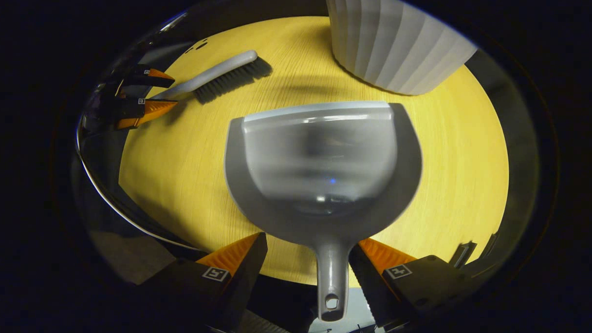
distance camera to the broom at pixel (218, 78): 186 millimeters
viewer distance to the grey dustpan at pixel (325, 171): 165 millimeters
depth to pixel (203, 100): 202 millimeters
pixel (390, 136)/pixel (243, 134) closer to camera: pixel (390, 136)
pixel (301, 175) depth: 167 millimeters
